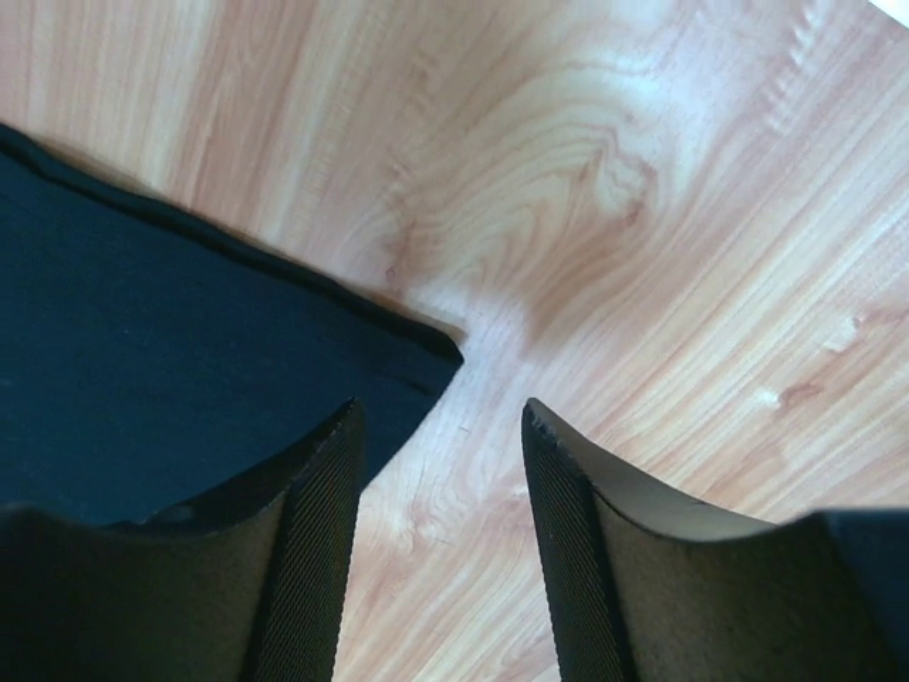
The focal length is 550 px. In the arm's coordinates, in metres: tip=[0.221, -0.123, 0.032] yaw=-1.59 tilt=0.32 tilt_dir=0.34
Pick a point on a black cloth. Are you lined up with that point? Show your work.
Black cloth: at (172, 354)
Spot straight below the gripper: (450, 380)
Error right in the image: about -0.087 m
Error up in the image: about 0.003 m
Image right, in the arm's axes = (cos(yaw), sin(yaw)) = (cos(-1.59), sin(-1.59)) = (-0.019, -1.000)
Image up, in the arm's axes = (-sin(yaw), cos(yaw)) = (1.000, -0.019)
Move = error right * image right + error up * image up = -0.087 * (-0.019, -1.000) + 0.003 * (1.000, -0.019) = (0.005, 0.087) m
Target = tip + move = (0.221, -0.123) + (0.005, 0.087) = (0.226, -0.036) m
Length of the move = sqrt(0.005^2 + 0.087^2) = 0.087 m
Lined up (within 0.02 m)? 0.087 >= 0.02, so no
